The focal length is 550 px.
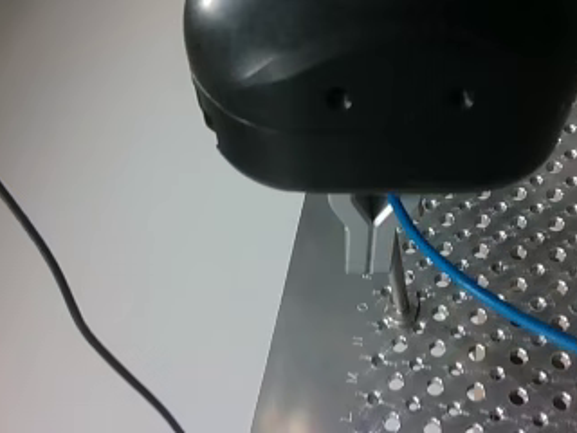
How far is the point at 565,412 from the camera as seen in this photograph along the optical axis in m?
0.25

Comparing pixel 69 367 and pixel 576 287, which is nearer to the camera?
pixel 576 287

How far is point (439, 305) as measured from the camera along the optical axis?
0.967ft

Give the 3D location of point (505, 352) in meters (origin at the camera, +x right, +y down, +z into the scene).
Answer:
(0.111, 0.070, 0.272)

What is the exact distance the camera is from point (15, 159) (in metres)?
0.47

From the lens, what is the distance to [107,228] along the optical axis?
0.41m

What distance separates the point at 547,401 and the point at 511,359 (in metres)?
0.03

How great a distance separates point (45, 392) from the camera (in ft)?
1.15

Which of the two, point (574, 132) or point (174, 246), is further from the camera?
point (174, 246)

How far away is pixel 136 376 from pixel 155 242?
95 millimetres

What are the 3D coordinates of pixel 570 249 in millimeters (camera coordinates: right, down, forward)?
(155, 18, 292)

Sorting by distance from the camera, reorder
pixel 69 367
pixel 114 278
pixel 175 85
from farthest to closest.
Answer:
pixel 175 85 > pixel 114 278 > pixel 69 367

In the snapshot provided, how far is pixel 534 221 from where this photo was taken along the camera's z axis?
30.7cm

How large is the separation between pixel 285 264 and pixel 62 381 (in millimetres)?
156

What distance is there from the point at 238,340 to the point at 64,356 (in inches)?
4.68

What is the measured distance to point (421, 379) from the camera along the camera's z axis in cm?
27.6

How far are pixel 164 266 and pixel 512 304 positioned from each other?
22.1 centimetres

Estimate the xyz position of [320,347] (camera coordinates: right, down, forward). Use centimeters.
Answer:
(1.7, 7.2, 30.0)

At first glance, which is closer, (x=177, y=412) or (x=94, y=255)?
(x=177, y=412)

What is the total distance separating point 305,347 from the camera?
0.30 m

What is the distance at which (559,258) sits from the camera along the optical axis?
29.5 centimetres

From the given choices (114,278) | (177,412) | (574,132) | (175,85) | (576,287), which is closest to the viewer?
(576,287)
